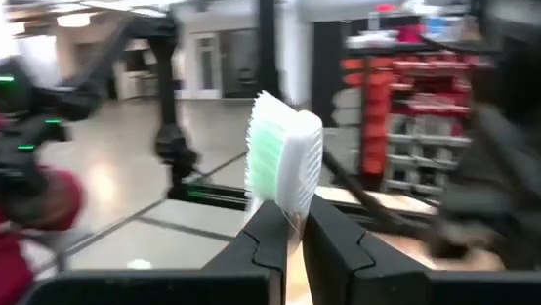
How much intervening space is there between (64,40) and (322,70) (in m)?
4.321

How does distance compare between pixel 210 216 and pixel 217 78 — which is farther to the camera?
pixel 217 78

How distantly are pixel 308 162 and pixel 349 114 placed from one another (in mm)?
2672

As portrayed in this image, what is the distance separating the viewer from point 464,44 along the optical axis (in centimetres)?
183.7

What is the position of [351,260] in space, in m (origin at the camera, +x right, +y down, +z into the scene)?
(0.016, 0.021, 0.062)

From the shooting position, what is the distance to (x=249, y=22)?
5.282m

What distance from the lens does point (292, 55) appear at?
5.165 m

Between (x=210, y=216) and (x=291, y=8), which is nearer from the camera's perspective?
(x=210, y=216)

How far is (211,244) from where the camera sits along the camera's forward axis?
200.9 centimetres

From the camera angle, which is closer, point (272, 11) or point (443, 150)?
point (272, 11)

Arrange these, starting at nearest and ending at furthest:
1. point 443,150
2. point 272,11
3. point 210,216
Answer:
point 272,11
point 443,150
point 210,216

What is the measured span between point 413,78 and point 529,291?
7.403 ft

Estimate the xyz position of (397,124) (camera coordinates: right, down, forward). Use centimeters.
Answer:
(85.9, -18.9, 215.9)

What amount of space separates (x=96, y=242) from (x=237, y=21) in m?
4.330

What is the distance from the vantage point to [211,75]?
5694 mm

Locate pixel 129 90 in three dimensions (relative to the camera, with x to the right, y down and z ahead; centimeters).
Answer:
(-250.1, -109.9, 550.3)

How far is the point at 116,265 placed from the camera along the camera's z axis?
6.034 feet

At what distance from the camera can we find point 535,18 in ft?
0.647

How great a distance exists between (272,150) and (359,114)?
259.7 centimetres

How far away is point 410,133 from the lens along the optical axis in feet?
6.831

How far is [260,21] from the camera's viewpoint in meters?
0.557

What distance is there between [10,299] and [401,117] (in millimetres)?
2134

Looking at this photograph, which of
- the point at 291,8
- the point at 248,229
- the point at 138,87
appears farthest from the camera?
the point at 138,87
